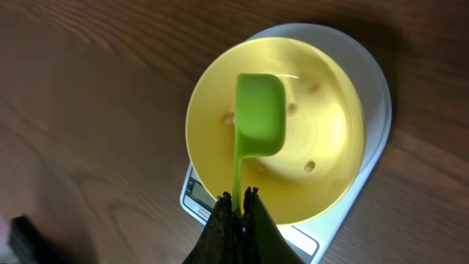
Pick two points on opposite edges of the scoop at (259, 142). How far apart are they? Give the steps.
Physical size ≈ 2.2 cm
Opposite edges: (234, 142), (283, 143)
Apparent size = √((283 - 234)² + (143 - 142)²) = 49 px
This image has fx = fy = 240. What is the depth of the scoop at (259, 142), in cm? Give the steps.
Distance = focal length · physical size / apparent size = 240 · 2.2 / 49 = 10.8 cm
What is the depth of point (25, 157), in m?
0.47
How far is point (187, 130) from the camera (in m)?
0.18
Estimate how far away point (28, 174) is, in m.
0.47
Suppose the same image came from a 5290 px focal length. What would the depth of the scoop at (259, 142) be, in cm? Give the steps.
Distance = focal length · physical size / apparent size = 5290 · 2.2 / 49 = 237.5 cm
